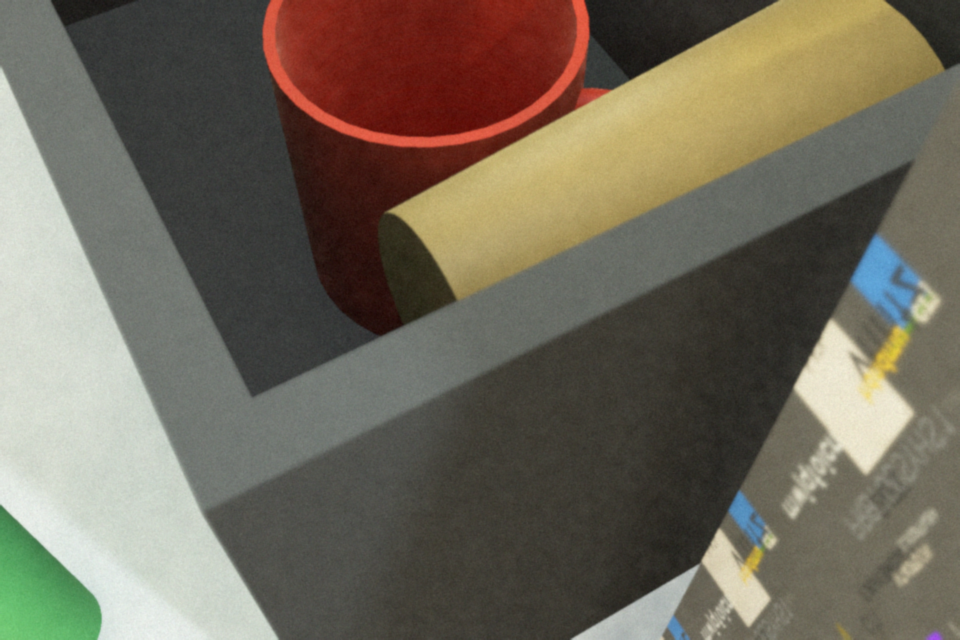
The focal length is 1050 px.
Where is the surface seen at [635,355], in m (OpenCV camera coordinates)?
(0.022, 0.005, 0.149)

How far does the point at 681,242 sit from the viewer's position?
138mm

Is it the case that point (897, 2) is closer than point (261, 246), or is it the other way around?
point (897, 2)

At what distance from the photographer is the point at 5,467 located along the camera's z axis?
30.6 centimetres

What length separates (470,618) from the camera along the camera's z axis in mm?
211

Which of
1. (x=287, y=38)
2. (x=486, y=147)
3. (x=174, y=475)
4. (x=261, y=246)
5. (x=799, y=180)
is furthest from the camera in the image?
(x=261, y=246)

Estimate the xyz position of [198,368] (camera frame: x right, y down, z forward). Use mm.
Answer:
(-34, 6, 128)

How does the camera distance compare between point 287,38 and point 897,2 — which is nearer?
point 897,2

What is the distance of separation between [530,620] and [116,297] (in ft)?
0.46

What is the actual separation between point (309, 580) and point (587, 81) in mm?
271

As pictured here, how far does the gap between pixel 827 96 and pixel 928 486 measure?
12.6cm

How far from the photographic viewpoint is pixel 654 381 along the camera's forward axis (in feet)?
0.53

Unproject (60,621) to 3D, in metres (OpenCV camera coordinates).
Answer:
(-0.103, 0.074, 0.257)

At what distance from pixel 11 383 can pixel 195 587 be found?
3.58 inches

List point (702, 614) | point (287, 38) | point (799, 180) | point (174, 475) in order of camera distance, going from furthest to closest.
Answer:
point (174, 475)
point (287, 38)
point (702, 614)
point (799, 180)

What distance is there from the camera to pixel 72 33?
0.40 meters

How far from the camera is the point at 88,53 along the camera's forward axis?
391 mm

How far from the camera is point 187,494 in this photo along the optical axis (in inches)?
11.85

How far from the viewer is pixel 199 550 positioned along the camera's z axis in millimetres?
292

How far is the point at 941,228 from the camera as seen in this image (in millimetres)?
88

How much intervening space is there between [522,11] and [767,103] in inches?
4.29

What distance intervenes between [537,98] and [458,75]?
0.03 m

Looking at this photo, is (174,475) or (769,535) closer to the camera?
(769,535)
